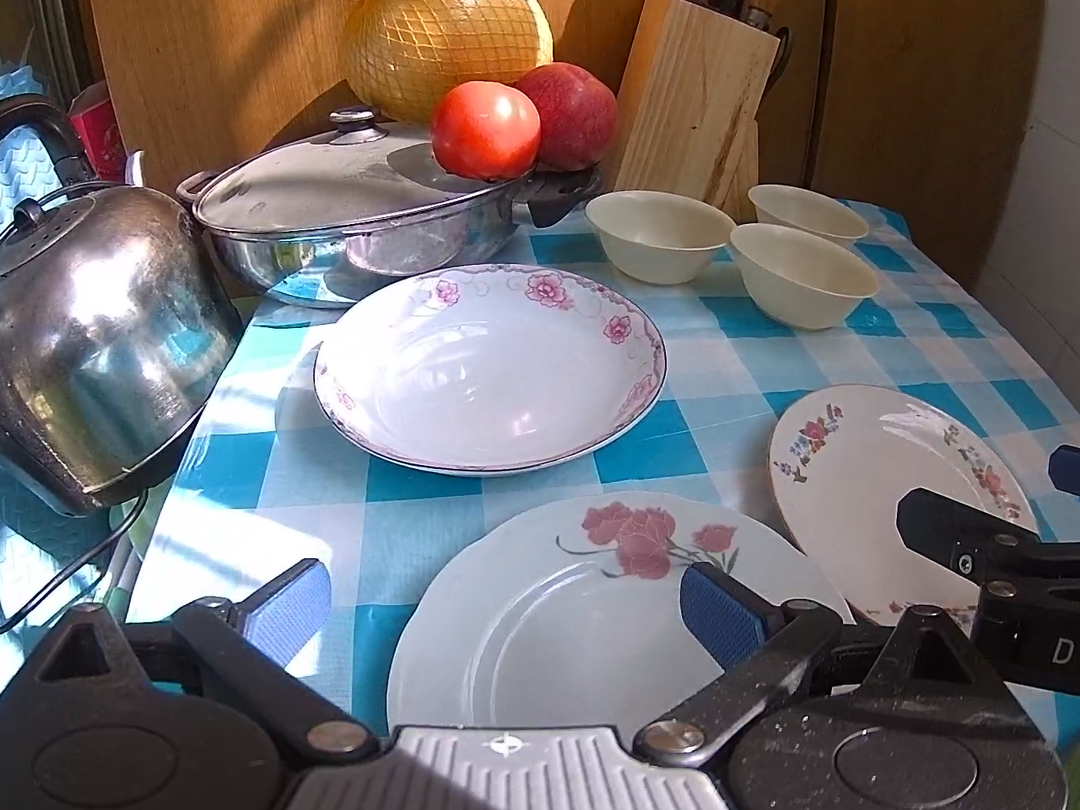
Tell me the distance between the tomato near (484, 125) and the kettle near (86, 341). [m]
Straight line: 0.273 m.
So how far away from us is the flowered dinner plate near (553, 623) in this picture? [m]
0.204 m from the camera.
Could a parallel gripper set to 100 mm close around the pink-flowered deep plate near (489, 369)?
No
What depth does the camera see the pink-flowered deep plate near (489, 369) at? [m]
The camera is 0.325 m from the pink-flowered deep plate near (489, 369).
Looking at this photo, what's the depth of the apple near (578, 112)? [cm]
Its depth is about 33.6 cm.
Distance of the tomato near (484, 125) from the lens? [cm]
Estimated at 29.5 cm.
